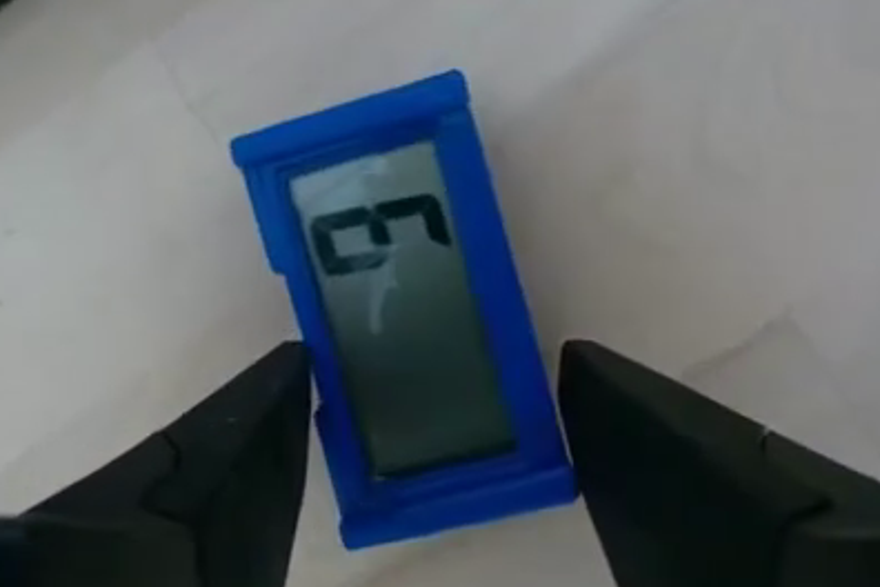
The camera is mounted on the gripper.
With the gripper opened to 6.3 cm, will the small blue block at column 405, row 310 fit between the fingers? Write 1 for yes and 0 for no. 1
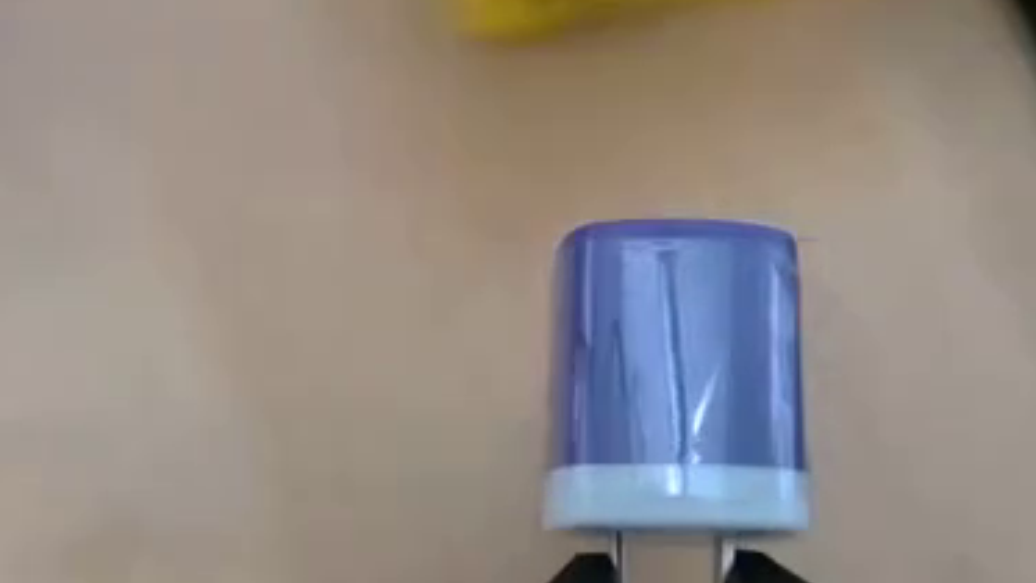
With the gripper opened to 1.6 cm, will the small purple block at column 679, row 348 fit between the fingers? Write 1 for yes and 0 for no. 0
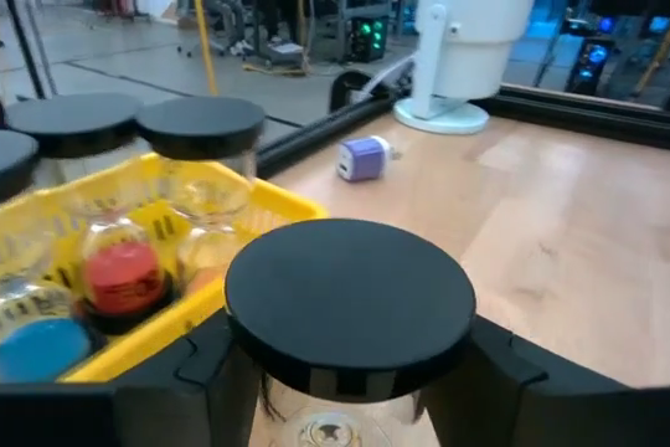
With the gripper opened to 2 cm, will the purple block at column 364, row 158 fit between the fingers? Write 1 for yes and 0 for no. 0
